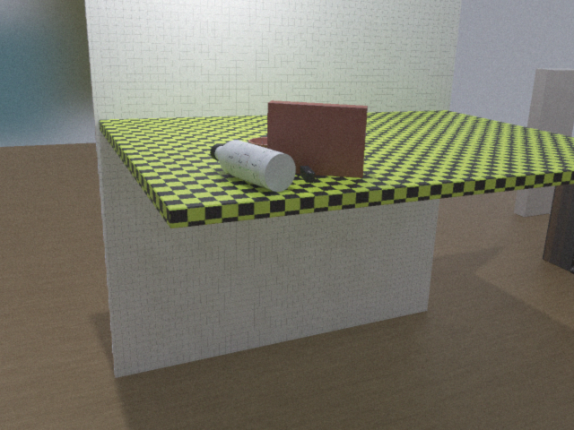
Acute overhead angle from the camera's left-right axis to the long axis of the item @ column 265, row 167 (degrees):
52
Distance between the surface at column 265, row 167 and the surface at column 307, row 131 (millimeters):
156
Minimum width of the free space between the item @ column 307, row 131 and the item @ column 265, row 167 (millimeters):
30
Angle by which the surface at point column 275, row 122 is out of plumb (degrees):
0
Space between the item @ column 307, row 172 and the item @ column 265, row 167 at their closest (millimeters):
40
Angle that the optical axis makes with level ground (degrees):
18
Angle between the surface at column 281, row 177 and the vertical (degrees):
0
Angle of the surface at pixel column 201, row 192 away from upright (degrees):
90
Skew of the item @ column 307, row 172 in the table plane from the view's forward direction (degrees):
11
